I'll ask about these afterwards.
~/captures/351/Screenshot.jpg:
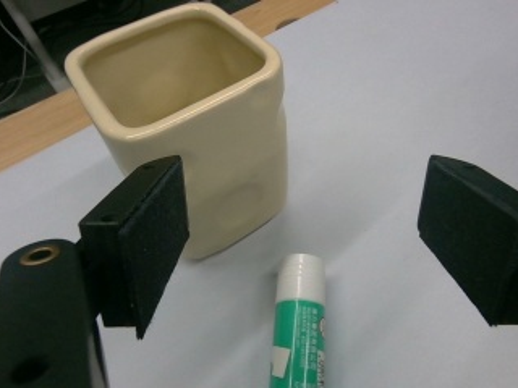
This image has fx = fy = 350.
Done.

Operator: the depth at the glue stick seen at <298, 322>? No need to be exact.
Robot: Approx. 16 centimetres
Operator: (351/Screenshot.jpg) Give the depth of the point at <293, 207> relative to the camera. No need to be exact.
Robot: Approx. 23 centimetres
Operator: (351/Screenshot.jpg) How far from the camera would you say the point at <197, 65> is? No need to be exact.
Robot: Approx. 20 centimetres
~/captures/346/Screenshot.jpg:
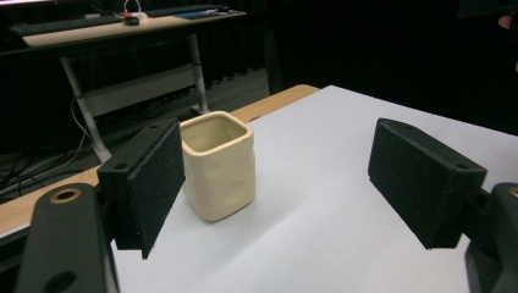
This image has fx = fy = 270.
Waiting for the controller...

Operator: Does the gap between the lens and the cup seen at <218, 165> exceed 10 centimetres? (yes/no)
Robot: Yes
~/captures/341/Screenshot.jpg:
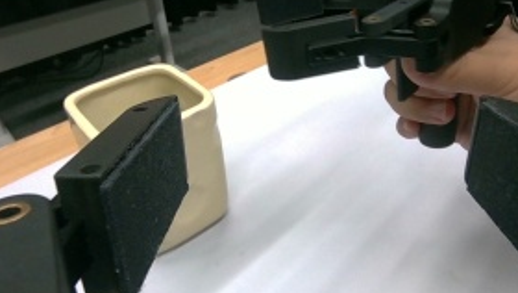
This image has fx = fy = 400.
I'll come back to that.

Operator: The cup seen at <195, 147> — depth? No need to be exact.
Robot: Approx. 27 centimetres
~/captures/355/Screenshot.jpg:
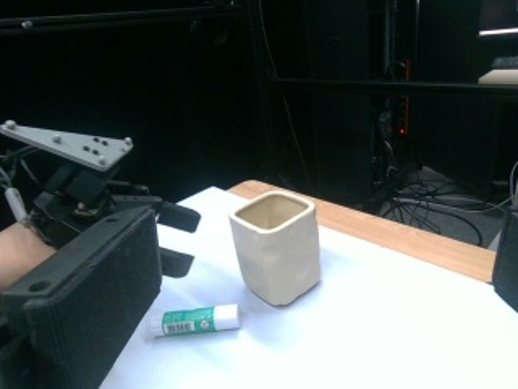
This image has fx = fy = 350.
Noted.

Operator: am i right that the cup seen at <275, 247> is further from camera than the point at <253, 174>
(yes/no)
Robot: No
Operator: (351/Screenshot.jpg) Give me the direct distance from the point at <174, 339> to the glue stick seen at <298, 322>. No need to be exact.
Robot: Approx. 7 centimetres
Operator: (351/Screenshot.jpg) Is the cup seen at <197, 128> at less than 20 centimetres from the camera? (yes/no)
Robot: Yes
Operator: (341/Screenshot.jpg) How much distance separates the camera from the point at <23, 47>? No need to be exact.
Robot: Approx. 157 centimetres
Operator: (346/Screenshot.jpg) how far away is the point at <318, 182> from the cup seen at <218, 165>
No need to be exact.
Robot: Approx. 17 centimetres
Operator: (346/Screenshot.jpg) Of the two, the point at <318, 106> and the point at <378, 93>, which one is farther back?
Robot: The point at <378, 93>
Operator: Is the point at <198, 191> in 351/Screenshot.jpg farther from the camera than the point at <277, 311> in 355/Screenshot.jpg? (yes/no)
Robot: No
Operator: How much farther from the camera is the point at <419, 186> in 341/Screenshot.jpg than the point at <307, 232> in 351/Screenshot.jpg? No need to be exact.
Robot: 12 centimetres
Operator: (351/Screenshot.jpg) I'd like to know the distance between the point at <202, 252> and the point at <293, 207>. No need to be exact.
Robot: Approx. 7 centimetres
